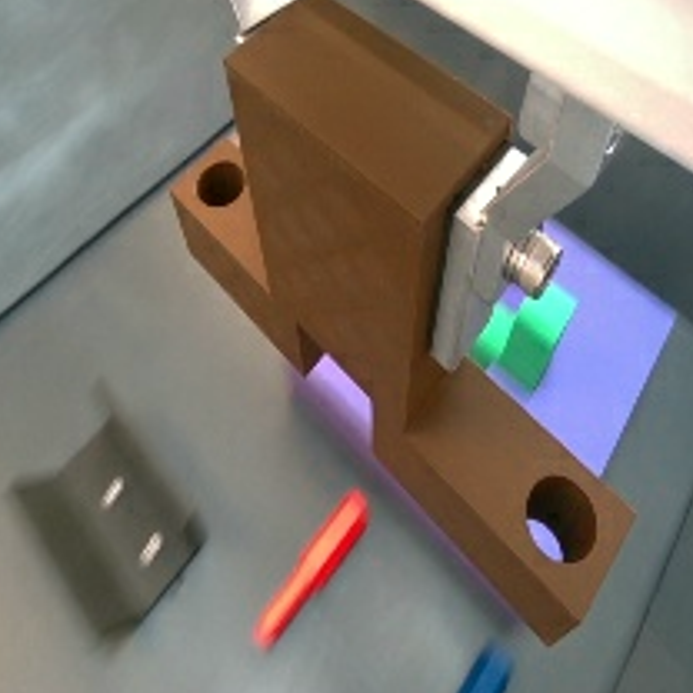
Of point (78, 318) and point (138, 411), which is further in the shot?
point (78, 318)

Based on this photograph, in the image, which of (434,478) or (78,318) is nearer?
(434,478)

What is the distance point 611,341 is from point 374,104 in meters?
0.374

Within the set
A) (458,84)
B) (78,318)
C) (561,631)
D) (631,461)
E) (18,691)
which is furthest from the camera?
(78,318)

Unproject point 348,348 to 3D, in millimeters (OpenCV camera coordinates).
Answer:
(0, 0, 154)

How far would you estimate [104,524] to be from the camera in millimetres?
398

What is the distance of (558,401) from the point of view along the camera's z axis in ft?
1.311

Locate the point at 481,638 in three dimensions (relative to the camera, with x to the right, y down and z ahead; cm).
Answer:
(9.8, 16.0, 37.8)

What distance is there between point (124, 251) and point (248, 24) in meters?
0.432

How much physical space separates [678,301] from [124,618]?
52.3cm

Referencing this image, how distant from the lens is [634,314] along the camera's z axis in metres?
0.436

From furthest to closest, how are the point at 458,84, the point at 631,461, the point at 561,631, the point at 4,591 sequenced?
the point at 631,461
the point at 4,591
the point at 561,631
the point at 458,84

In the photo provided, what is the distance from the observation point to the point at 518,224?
4.07 inches

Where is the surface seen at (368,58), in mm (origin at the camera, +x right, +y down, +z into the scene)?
(5, -51, 123)

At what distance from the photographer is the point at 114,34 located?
0.517m

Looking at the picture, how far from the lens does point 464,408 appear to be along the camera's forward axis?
0.164 metres

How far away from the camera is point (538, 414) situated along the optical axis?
39.5cm

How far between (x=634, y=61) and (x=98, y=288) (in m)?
0.519

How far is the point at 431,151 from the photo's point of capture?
10.8 centimetres

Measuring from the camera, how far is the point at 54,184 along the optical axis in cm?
50.2

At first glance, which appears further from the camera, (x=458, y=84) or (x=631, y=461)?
(x=631, y=461)

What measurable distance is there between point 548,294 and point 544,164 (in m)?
0.300

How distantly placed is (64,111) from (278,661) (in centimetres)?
43.1
